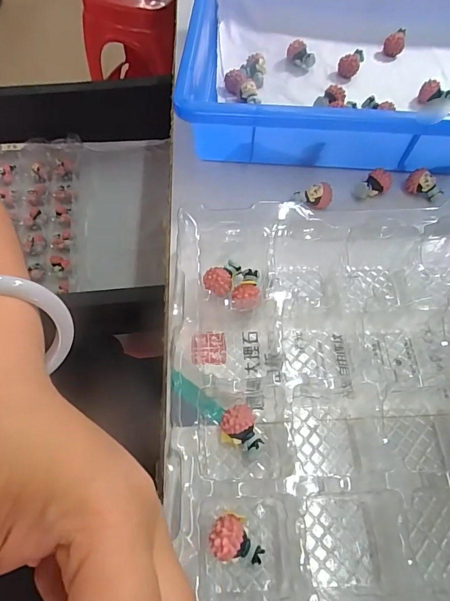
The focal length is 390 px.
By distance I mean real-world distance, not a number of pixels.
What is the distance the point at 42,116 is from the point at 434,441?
73.1cm

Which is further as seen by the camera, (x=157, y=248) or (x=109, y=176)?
(x=109, y=176)

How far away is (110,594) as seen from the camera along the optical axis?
78mm

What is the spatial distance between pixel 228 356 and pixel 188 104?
0.182 m

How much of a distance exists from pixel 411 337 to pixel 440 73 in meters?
0.308

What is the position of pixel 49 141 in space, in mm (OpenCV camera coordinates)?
(-314, -284, 702)

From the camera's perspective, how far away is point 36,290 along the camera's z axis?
6.78 inches

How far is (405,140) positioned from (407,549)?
27.1cm

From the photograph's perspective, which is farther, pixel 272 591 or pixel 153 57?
pixel 153 57

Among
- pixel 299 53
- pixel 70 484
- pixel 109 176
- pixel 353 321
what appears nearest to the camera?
pixel 70 484

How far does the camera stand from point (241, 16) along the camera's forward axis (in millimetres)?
428

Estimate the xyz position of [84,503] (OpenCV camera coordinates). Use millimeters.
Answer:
(-32, 47, 90)

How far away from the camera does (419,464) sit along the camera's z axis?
226 millimetres

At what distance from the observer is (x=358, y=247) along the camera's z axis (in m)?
0.296

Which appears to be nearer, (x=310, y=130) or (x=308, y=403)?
(x=308, y=403)

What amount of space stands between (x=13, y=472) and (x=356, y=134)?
0.298 metres

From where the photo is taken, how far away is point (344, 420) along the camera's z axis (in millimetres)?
238

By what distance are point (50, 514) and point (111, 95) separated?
0.704m

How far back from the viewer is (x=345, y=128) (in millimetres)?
286

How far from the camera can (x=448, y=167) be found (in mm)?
325

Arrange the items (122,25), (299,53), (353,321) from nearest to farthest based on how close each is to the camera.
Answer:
(353,321) < (299,53) < (122,25)

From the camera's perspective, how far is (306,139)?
0.302 meters

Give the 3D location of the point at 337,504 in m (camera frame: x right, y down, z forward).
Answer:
(0.061, 0.111, 0.214)
